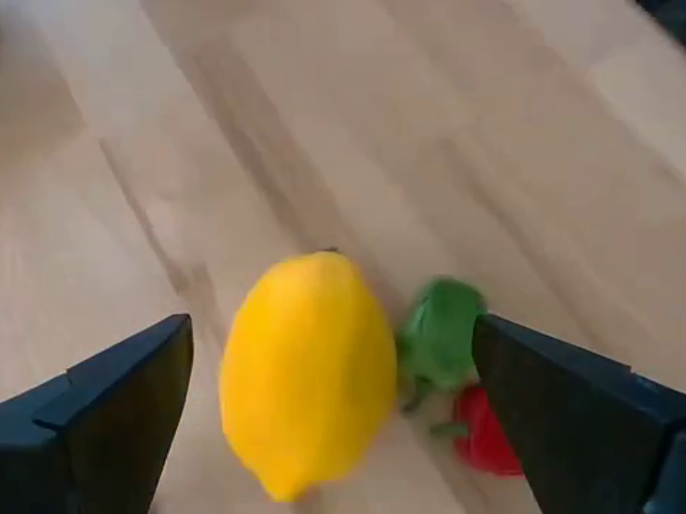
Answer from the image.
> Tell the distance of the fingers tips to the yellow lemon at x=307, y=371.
Approx. 1.4 centimeters
